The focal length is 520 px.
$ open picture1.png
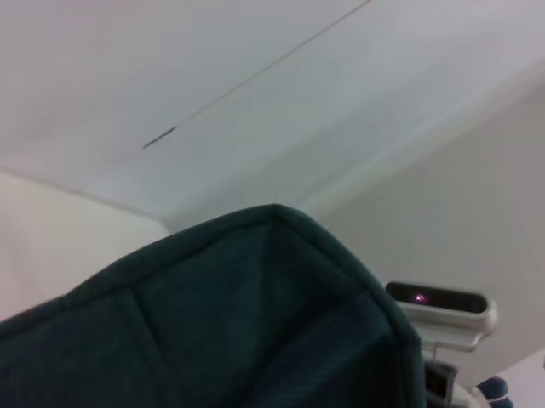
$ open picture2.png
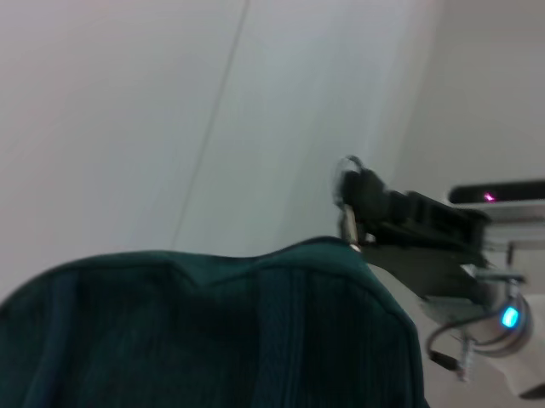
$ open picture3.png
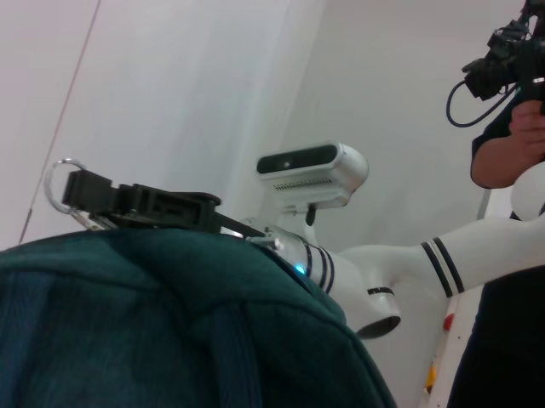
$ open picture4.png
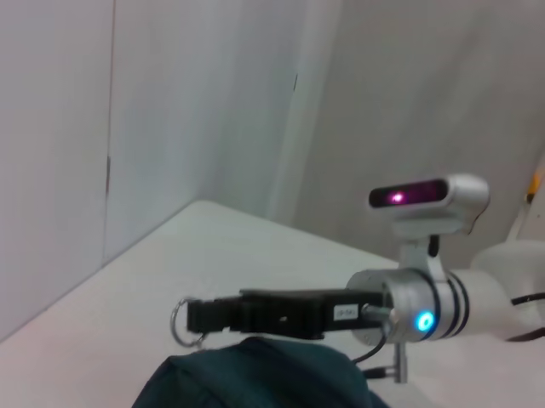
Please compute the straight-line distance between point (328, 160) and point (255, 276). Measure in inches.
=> 34.0
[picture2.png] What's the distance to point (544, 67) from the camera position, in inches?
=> 56.5
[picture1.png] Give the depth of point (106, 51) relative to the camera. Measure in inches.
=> 16.4
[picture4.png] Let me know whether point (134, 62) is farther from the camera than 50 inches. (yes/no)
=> no
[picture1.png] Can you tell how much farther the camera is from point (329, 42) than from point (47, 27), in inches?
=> 9.0
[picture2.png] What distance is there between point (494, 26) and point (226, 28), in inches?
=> 45.2
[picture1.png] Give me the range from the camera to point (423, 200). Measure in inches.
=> 58.3
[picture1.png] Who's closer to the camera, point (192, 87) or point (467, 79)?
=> point (192, 87)
